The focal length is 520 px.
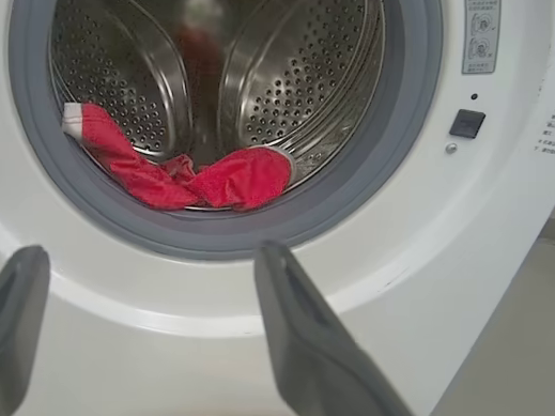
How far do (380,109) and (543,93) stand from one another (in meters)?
0.111

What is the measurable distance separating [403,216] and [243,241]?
138mm

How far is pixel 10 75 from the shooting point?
1.190 feet

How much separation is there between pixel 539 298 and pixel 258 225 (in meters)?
1.007

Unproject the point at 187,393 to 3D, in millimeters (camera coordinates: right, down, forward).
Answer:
(-94, 197, 546)

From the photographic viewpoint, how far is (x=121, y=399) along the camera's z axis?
0.550 meters

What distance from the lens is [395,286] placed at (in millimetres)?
505

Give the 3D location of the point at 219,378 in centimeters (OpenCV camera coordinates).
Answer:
(-5.9, 17.5, 53.4)

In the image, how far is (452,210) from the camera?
1.566 ft

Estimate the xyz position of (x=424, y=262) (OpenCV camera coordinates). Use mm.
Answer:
(122, 48, 490)

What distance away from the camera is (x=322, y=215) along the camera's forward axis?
481 mm

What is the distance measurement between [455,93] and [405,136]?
0.046 m

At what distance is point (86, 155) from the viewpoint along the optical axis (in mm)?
462

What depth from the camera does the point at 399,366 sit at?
53.1 cm

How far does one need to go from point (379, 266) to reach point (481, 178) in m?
0.111

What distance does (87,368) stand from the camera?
0.525 m

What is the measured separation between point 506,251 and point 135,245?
0.317 m

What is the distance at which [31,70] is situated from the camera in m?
0.365
